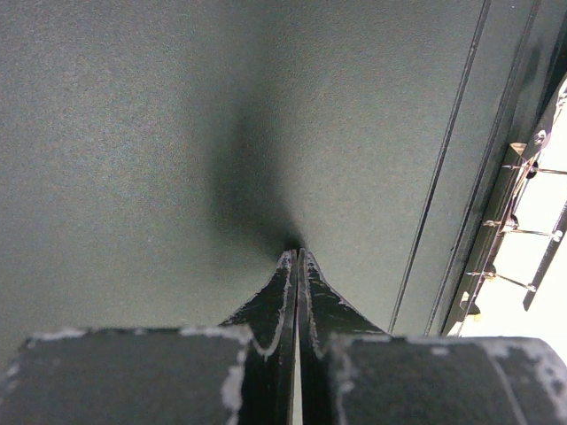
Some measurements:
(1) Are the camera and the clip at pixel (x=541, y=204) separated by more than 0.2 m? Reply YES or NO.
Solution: NO
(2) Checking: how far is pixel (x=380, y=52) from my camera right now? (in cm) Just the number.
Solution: 12.6
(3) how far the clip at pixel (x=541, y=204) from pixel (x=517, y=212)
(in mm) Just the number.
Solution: 12
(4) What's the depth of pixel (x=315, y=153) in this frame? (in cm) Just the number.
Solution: 13.6
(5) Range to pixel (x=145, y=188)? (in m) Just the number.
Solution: 0.132
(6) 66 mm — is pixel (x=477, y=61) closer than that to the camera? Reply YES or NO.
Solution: NO
